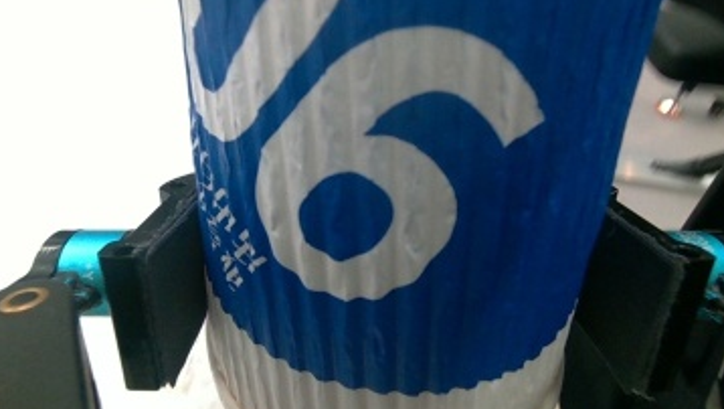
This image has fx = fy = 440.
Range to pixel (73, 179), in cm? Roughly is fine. Around 28 cm.
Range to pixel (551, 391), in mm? Around 82 mm.
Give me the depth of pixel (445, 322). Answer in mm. Around 61 mm.
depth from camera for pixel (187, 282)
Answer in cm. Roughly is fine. Around 8 cm.
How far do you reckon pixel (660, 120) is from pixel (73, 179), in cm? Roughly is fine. Around 160 cm.
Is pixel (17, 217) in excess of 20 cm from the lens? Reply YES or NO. YES.
